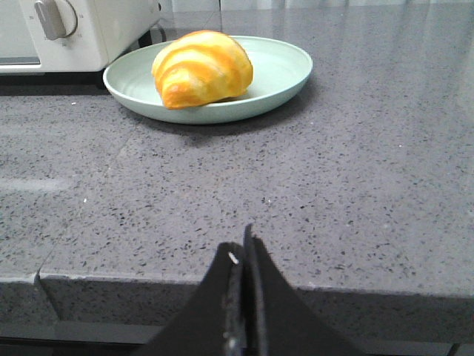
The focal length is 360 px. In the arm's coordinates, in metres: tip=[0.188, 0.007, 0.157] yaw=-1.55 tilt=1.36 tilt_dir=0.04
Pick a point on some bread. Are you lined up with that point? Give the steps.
Bread: pixel (204, 68)
Where the gripper would land if it went straight down: below the image
Gap right in the image ≈ -0.024 m
Gap up in the image ≈ 0.182 m
Image right, in the arm's axes = (cos(yaw), sin(yaw)) = (cos(-1.55), sin(-1.55)) = (0.021, -1.000)
Image up, in the arm's axes = (-sin(yaw), cos(yaw)) = (1.000, 0.021)
Move = gap right * image right + gap up * image up = -0.024 * (0.021, -1.000) + 0.182 * (1.000, 0.021) = (0.181, 0.028) m
New position = tip + move = (0.188, 0.007) + (0.181, 0.028) = (0.369, 0.035) m
Distance to move = sqrt(0.181^2 + 0.028^2) = 0.183 m
Lined up (within 0.02 m)? 0.183 >= 0.02, so no
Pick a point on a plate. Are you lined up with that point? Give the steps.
Plate: pixel (282, 64)
Where the gripper would land if it went straight down: below the image
Gap right in the image ≈ 0.044 m
Gap up in the image ≈ 0.305 m
Image right, in the arm's axes = (cos(yaw), sin(yaw)) = (cos(-1.55), sin(-1.55)) = (0.021, -1.000)
Image up, in the arm's axes = (-sin(yaw), cos(yaw)) = (1.000, 0.021)
Move = gap right * image right + gap up * image up = 0.044 * (0.021, -1.000) + 0.305 * (1.000, 0.021) = (0.306, -0.038) m
New position = tip + move = (0.188, 0.007) + (0.306, -0.038) = (0.494, -0.031) m
Distance to move = sqrt(0.306^2 + (-0.038)^2) = 0.308 m
Lined up (within 0.02 m)? 0.308 >= 0.02, so no
